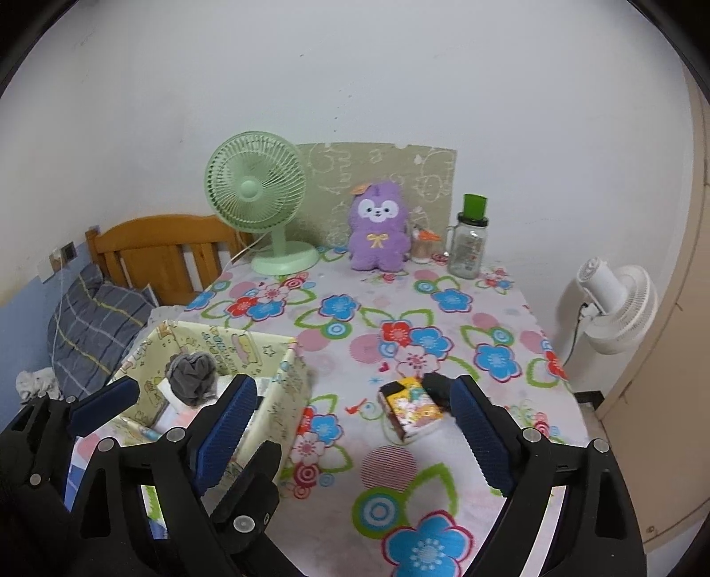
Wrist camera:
Find the depth of pixel (413,350). (in meters) Number only.
0.400
Can you tell how far pixel (352,263) is from the camera? (in meters) Number only.
0.619
what depth is pixel (336,454) at
(in meters) Number only.
0.263
what depth is pixel (332,73) at
(in meters) Number only.
0.490
